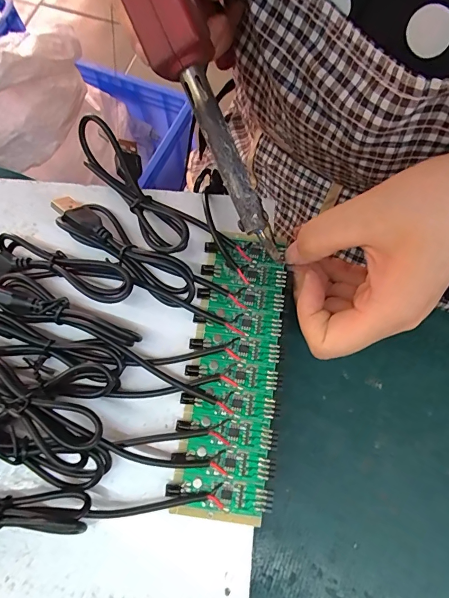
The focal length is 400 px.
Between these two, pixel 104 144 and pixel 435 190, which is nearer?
pixel 435 190

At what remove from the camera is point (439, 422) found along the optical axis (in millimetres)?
222

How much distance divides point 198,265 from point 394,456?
14.9 centimetres

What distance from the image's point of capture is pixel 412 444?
0.220m

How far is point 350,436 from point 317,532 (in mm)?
52

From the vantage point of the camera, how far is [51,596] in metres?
0.174

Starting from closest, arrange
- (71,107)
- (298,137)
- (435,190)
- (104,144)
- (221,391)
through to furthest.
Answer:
(435,190) → (221,391) → (298,137) → (71,107) → (104,144)

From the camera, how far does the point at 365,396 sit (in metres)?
0.228

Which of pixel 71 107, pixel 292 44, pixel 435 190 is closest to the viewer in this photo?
pixel 435 190

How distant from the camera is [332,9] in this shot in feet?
0.648

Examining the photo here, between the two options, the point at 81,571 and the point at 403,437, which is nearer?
the point at 81,571

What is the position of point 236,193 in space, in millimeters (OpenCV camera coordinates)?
(6, -50, 193)

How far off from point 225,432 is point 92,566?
8.2 centimetres

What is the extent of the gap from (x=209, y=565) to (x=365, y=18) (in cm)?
26.2

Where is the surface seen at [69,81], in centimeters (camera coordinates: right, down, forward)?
(-25.1, -35.3, 65.1)

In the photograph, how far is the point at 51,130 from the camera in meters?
0.619

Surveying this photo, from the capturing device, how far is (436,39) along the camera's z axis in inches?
6.78

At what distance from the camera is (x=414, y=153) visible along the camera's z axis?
0.695ft

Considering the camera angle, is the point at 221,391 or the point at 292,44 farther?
the point at 292,44

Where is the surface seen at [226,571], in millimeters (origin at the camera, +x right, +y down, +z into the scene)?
(1, 120, 176)

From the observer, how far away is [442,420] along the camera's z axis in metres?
0.222

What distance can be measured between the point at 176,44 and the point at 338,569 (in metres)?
0.263

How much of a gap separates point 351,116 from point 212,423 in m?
0.168
